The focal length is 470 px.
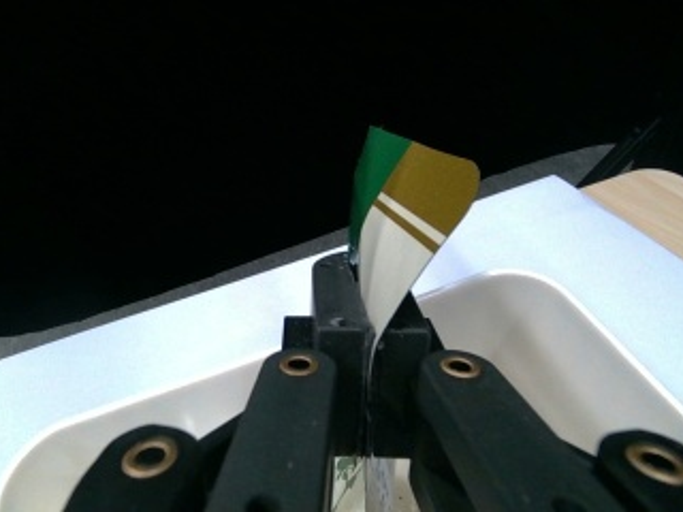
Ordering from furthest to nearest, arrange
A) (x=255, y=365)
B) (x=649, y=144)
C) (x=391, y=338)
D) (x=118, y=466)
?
(x=649, y=144) → (x=255, y=365) → (x=391, y=338) → (x=118, y=466)

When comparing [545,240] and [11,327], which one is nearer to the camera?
[545,240]

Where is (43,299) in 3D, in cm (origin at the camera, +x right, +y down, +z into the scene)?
(-67.8, 10.0, 100.1)

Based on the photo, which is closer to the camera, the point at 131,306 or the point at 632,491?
the point at 632,491

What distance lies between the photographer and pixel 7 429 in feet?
0.94

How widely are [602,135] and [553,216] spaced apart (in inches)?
36.19

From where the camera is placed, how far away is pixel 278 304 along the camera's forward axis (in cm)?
33.9

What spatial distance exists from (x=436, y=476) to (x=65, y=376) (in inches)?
12.91

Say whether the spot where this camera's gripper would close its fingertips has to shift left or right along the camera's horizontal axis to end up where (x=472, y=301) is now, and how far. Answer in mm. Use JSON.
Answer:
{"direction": "right", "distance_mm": 59}

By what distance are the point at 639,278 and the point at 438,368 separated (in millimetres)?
305

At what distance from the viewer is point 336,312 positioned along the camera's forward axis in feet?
0.27

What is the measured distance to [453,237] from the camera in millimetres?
367

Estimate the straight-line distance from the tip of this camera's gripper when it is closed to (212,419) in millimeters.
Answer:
126

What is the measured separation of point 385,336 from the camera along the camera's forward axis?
0.259 feet

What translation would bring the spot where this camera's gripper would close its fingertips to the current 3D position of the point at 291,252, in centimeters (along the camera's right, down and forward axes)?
(-12.0, -1.4, 98.7)

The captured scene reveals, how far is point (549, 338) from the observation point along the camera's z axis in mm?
211

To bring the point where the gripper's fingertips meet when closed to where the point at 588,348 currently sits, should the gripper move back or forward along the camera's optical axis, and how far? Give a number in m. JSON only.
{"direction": "forward", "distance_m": 0.078}

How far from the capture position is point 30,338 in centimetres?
127.8

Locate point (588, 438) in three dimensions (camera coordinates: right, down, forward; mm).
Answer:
(104, 77, 203)

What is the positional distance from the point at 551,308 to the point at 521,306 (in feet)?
0.04

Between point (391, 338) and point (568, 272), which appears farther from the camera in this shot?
point (568, 272)

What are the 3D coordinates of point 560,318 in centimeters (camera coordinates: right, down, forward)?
(9.1, 2.6, 20.2)

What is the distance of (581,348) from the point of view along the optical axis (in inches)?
7.65

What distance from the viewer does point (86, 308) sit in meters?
1.05

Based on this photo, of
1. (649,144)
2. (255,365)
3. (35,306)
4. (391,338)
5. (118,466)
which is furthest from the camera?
(649,144)

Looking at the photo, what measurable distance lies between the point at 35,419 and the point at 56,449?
0.14 metres

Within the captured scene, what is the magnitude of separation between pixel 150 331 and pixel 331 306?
0.29 m
